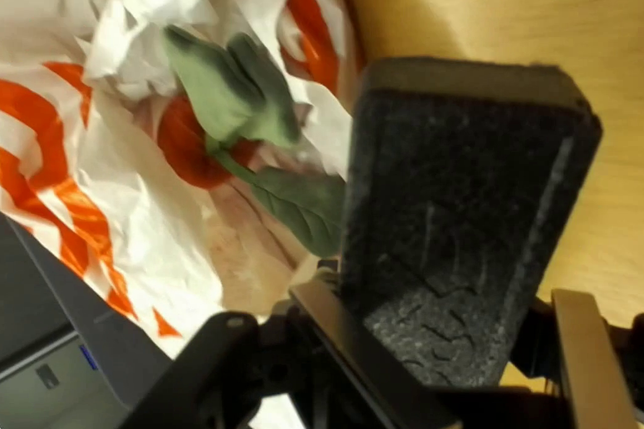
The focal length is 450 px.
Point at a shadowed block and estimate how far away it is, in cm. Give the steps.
Location: (457, 214)
Opposite edges: (344, 211), (561, 234)
Span in pixels = √((561 − 344)² + (234 − 211)²) = 218 px
Real span ≈ 5.0 cm
Distance = focal length × real span / span in pixels = 450 × 5.0 / 218 = 10.3 cm
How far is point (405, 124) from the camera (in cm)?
9.3
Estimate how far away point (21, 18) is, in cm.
26.6
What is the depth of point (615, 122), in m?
0.182
